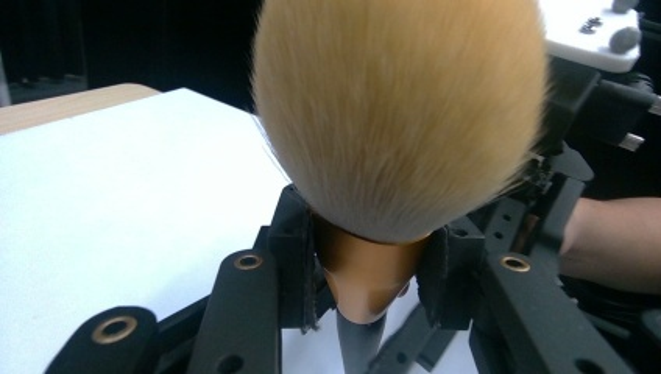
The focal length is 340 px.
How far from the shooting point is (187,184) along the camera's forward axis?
0.348 metres

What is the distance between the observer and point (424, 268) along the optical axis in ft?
0.298

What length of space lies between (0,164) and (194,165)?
16.2 centimetres

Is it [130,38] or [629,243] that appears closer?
[629,243]

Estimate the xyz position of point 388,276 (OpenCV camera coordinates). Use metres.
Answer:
(0.015, 0.024, 0.089)

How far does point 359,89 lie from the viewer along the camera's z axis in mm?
53

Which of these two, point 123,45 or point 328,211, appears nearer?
point 328,211

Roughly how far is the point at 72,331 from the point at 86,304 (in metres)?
0.019

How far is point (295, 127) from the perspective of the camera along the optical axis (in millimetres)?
62

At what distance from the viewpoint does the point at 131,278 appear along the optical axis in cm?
24.0

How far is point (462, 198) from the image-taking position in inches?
2.52

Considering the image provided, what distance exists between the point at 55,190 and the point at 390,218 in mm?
333

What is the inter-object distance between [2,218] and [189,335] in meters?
0.288

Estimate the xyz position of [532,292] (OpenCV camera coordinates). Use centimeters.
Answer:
(3.8, 2.0, 6.4)

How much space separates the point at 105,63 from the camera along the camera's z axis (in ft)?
4.333

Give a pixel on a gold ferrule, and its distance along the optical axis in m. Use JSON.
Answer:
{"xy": [367, 273], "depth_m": 0.088}

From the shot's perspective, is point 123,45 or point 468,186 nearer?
point 468,186

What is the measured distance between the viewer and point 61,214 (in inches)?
10.71
